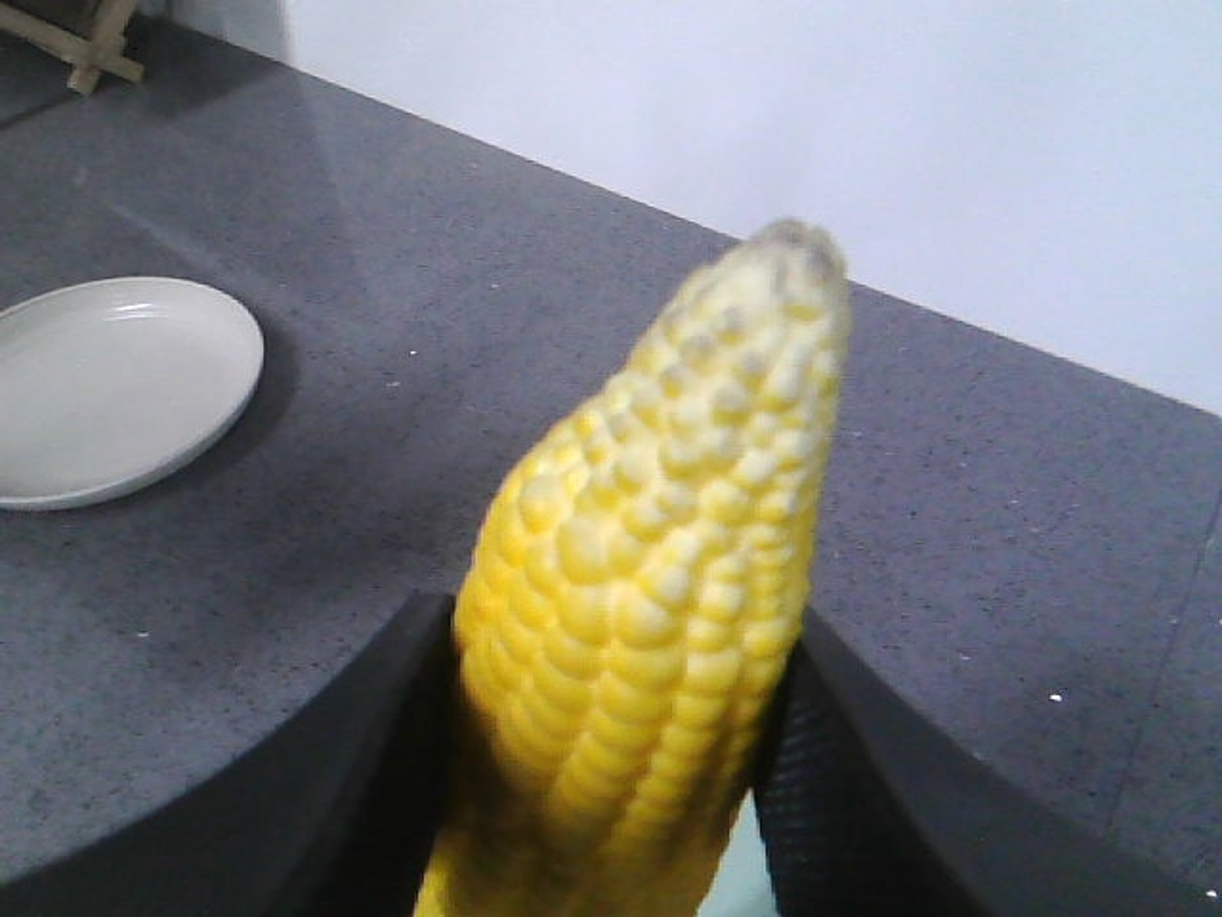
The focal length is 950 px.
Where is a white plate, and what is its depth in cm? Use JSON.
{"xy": [128, 373], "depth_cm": 59.0}
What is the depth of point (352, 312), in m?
0.64
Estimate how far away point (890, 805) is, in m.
0.07
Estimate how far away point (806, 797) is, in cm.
7.5
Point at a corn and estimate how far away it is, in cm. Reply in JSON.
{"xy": [634, 593], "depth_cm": 9.3}
